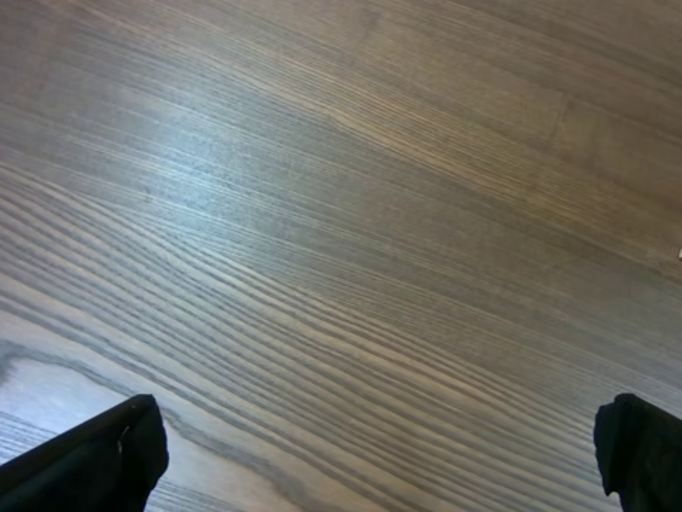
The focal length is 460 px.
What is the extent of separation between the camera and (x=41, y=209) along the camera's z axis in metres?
0.345

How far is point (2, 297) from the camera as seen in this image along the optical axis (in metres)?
0.337

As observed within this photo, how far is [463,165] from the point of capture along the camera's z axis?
0.343 m

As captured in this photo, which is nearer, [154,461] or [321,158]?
[154,461]

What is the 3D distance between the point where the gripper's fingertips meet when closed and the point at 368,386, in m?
0.235

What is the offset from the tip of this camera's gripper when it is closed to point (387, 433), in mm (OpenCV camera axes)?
(24, 89, 223)

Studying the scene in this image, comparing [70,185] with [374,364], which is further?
[70,185]

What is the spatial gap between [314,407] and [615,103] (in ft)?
1.084

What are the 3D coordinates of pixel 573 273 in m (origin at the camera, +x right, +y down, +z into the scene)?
(0.174, 0.013, 0.330)

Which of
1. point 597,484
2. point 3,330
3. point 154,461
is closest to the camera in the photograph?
point 154,461

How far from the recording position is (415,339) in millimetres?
326

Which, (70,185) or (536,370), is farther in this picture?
(70,185)

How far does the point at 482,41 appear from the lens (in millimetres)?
357

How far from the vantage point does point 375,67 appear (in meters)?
0.355

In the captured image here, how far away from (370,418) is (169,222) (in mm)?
198

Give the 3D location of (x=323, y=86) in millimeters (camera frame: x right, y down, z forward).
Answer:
(-13, -129, 354)

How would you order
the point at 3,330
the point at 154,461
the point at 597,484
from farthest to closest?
the point at 3,330 → the point at 597,484 → the point at 154,461

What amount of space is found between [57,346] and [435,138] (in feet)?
0.999

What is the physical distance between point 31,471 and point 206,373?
10.54 inches

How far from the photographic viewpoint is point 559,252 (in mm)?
332

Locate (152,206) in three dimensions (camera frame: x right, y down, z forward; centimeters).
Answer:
(-13.3, -3.5, 34.3)

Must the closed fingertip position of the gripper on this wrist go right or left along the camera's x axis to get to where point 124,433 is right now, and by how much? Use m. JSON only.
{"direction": "left", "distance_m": 0.048}

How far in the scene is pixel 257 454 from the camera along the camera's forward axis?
31.9 centimetres

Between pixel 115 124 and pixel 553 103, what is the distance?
1.088 feet

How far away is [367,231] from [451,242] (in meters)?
0.062

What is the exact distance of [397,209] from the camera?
339mm

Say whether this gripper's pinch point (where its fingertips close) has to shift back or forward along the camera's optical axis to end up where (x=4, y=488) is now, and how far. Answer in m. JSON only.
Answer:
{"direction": "back", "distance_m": 0.030}
